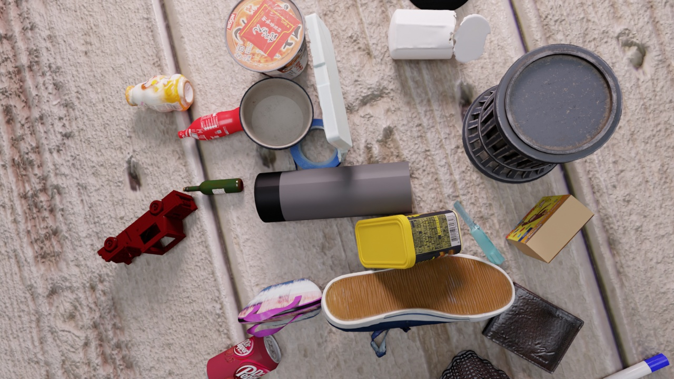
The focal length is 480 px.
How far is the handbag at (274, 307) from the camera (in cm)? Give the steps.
Opposite edges: (240, 322), (319, 288)
Physical span ≈ 13.1 cm
Span in pixels = sqrt((319 - 240)^2 + (322 - 288)^2) = 86 px
Depth = focal length * physical span / span in pixels = 480 * 13.1 / 86 = 73.1 cm
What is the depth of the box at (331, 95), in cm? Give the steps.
Opposite edges: (315, 13), (342, 159)
Physical span ≈ 22.6 cm
Span in pixels = sqrt((342 - 315)^2 + (159 - 13)^2) = 148 px
Depth = focal length * physical span / span in pixels = 480 * 22.6 / 148 = 73.3 cm
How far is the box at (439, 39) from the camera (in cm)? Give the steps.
Opposite edges: (388, 28), (489, 33)
Physical span ≈ 15.8 cm
Span in pixels = sqrt((489 - 388)^2 + (33 - 28)^2) = 101 px
Depth = focal length * physical span / span in pixels = 480 * 15.8 / 101 = 75.1 cm
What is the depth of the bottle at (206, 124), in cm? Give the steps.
Opposite edges: (177, 135), (239, 119)
Physical span ≈ 10.9 cm
Span in pixels = sqrt((239 - 177)^2 + (135 - 119)^2) = 64 px
Depth = focal length * physical span / span in pixels = 480 * 10.9 / 64 = 81.8 cm
